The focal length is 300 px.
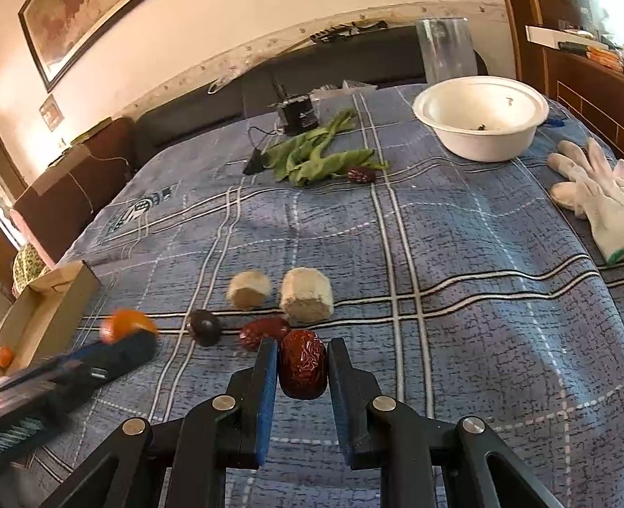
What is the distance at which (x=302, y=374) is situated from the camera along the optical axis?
0.344 ft

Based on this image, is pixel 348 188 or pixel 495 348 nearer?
pixel 495 348

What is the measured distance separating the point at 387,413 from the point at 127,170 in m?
1.889

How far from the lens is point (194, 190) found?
0.394m

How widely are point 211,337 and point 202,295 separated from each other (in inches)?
2.08

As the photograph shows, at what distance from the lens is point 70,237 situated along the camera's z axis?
1211 mm

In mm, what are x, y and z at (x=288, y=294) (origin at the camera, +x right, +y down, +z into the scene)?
(-14, 23, 171)

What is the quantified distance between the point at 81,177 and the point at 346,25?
5.179 ft

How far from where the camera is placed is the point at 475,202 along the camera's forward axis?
210 mm

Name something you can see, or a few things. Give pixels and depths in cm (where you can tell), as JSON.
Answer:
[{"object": "cardboard box", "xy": [48, 308], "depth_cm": 29.5}, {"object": "clear jar", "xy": [446, 49]}, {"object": "red date", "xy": [302, 363], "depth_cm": 10.6}, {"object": "white glove", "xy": [603, 202]}, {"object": "dark round fruit", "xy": [203, 327], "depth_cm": 18.3}, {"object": "white bowl", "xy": [482, 124]}]

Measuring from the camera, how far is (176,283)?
248mm

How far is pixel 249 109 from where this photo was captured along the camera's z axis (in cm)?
121.0

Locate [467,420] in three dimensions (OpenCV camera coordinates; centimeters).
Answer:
(4.4, 4.6, 6.5)

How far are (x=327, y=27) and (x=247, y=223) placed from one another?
1.342 meters

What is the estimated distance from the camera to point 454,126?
0.290m

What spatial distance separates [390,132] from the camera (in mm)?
355

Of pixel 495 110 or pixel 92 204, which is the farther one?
pixel 92 204

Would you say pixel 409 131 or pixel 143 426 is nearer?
pixel 143 426
